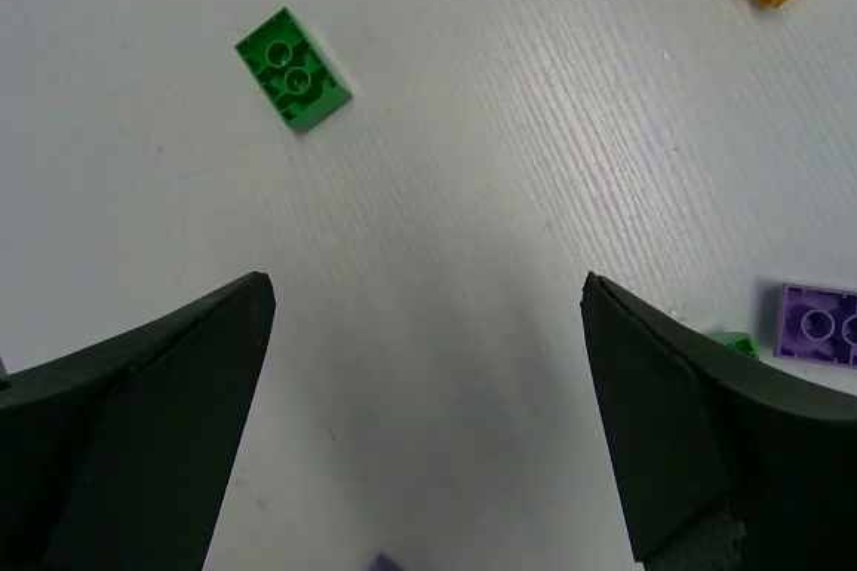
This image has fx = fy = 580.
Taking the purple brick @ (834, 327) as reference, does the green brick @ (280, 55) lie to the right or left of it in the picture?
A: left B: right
A
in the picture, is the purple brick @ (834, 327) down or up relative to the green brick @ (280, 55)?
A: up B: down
B
